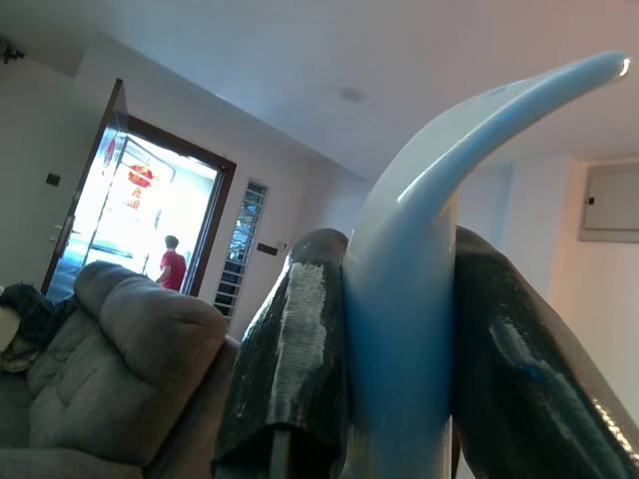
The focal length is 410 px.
From this vantage point, how far off is pixel (394,170)?
(A) 4.9 centimeters
(B) 7.7 centimeters
(B)
Checking: how far is pixel (443,425) from pixel (348,300)?
(A) 2.9 centimeters
(B) 1.4 centimeters
(A)
How far would I have to move to get from pixel (362,351) to pixel (390,268) in a straight line?
(A) 2.9 centimeters
(B) 1.6 centimeters
(B)
At what distance from the camera does pixel (348,300) appear?
(A) 13.2 centimeters
(B) 3.6 centimeters
(C) 1.9 centimeters
(D) 6.9 centimeters
(D)
Between pixel (394,170) and pixel (125,435), how far is it?
(A) 179.8 centimeters
(B) 102.0 centimeters
(B)
Depth reading at pixel (486,151)?
(A) 6.5 centimeters
(B) 2.3 centimeters
(C) 3.9 centimeters
(A)
